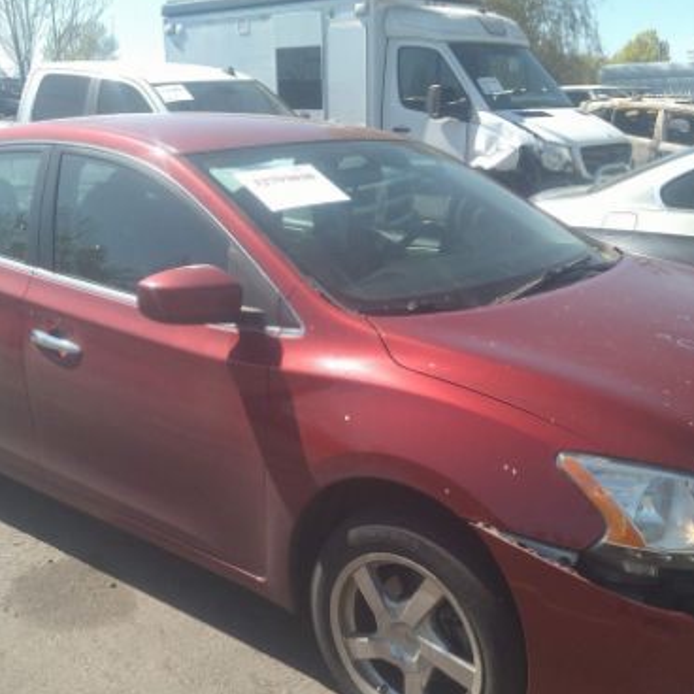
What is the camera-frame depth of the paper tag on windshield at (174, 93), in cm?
851.6
